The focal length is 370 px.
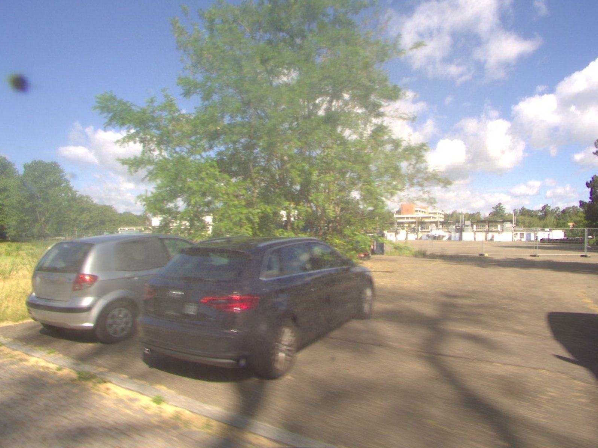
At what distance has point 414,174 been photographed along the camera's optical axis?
48.0ft

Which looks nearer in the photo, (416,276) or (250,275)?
(250,275)

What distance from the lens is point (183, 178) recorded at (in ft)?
29.9

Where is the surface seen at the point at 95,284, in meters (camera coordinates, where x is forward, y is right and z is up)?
(4.96, -2.77, -0.79)

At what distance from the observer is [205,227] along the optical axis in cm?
919

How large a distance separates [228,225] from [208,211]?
1129 millimetres

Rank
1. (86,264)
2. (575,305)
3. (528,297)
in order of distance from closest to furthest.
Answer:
1. (86,264)
2. (575,305)
3. (528,297)

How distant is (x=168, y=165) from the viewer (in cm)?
871

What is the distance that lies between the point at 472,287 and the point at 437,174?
6636mm

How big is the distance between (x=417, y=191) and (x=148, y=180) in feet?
34.9

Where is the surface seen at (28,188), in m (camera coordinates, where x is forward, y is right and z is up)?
(48.48, -35.86, 4.49)

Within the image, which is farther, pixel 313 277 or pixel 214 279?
pixel 313 277

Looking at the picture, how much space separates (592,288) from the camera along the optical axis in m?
8.78

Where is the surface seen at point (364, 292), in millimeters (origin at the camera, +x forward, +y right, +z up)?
(5988, 1079, -1086)

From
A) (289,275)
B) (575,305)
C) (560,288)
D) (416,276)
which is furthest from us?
(416,276)

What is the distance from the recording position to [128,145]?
9.66 metres

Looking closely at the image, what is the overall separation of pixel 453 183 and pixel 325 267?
10.4 m

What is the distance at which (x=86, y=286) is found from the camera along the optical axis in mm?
5001

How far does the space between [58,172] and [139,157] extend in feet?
178

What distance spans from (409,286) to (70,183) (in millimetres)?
57987

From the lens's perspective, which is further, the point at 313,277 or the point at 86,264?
the point at 86,264

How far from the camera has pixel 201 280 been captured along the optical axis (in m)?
3.68

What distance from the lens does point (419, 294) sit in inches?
324
